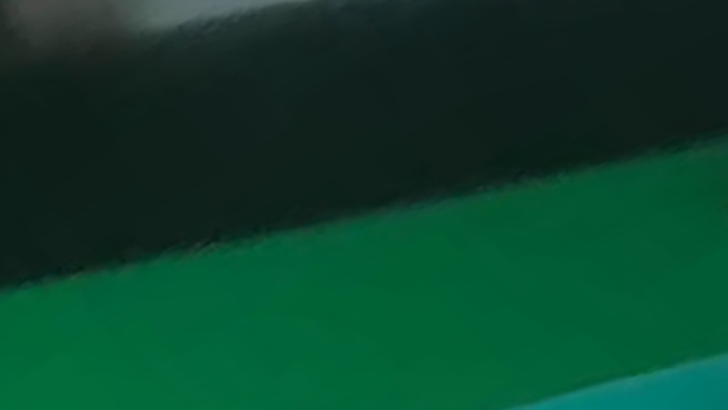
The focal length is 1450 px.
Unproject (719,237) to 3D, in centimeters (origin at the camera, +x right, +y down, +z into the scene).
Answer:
(18.0, 1.7, 73.8)

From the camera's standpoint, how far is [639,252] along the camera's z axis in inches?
30.06

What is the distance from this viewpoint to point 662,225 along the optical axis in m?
0.746

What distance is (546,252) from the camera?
2.579ft

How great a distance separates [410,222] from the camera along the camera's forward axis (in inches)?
31.54

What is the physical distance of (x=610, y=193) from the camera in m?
0.743

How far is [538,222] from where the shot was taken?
0.775 metres

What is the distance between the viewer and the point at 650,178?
2.410ft

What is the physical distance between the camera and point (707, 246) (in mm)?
743

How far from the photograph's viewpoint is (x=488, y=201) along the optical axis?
781mm
